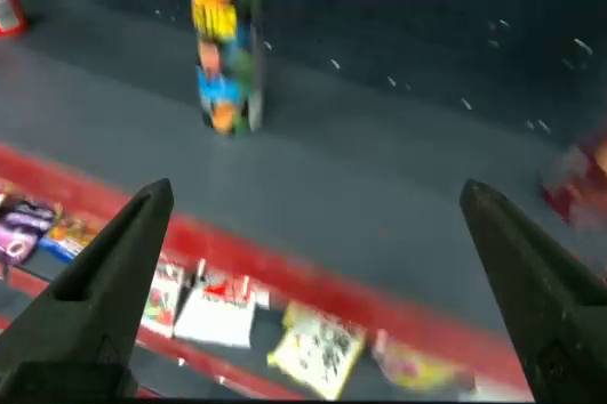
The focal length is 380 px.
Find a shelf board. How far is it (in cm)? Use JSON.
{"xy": [380, 195], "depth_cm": 37.1}
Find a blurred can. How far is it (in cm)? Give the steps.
Pixel: (226, 69)
Edges: (197, 68), (263, 64)
Size in the image = √((263 - 197)² + (68 - 64)²) = 66 px
Real size ≈ 6.0 cm
Distance = focal length × real size / size in the image = 380 × 6.0 / 66 = 34.5 cm
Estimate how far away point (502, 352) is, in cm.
28.4
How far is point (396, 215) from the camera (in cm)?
35.8
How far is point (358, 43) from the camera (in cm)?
47.4
